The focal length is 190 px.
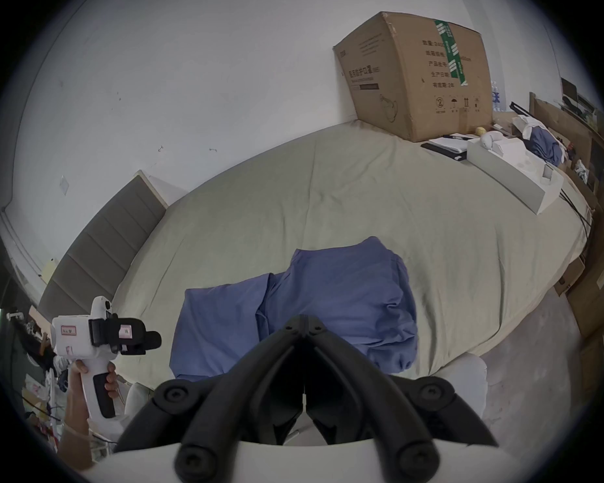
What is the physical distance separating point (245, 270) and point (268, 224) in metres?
0.14

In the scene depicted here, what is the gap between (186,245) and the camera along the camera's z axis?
0.56 m

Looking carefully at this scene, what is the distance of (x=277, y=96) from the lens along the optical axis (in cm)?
84.3

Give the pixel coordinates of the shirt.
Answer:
[328,294]

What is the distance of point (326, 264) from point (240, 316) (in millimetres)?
166

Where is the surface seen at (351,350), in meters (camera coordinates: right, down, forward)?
(0.021, 0.046, 0.068)

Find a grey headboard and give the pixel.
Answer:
[100,246]

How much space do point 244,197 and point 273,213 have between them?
8.56 inches

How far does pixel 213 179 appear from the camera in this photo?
1049mm

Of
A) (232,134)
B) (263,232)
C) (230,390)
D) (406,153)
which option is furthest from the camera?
(232,134)

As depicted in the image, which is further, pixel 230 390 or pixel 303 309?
pixel 303 309

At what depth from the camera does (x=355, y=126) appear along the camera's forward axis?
2.715 feet

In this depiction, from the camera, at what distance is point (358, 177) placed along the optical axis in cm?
46.4

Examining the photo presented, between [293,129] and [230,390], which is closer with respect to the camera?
[230,390]

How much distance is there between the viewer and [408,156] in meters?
0.47

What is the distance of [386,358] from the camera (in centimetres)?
17.1

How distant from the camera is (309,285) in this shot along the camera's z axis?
0.27 m

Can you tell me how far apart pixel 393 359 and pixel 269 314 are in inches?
7.31

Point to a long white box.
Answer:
[511,171]

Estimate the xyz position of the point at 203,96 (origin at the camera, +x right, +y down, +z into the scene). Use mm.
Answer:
(-572, -839, 758)
